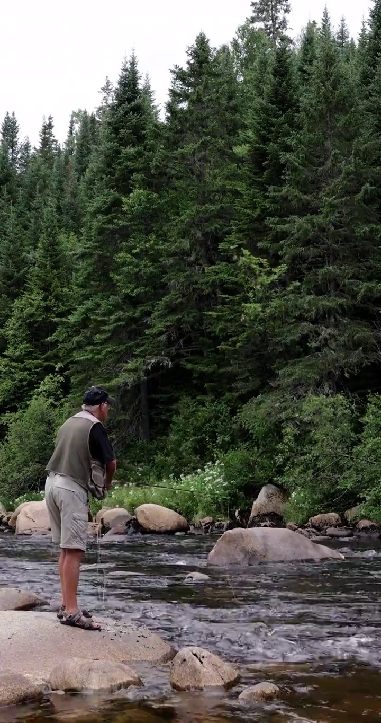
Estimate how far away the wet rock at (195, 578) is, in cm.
999.2
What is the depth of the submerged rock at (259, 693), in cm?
490.2
